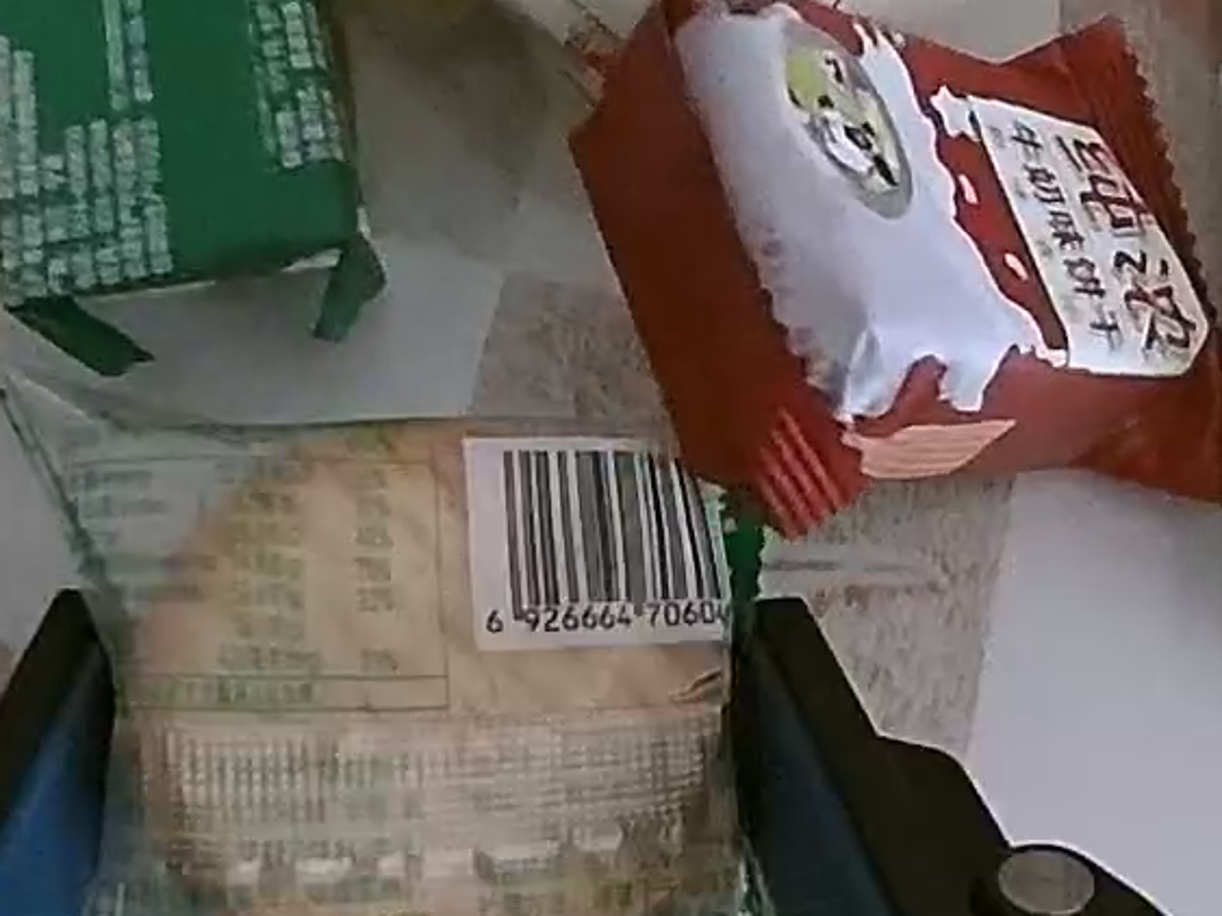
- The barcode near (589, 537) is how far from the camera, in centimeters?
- 10.8 cm
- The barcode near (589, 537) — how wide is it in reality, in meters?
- 0.021 m
